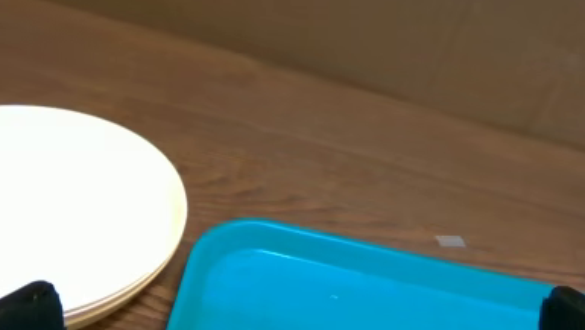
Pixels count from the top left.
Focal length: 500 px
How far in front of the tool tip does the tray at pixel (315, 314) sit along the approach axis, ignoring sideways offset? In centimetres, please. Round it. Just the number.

15

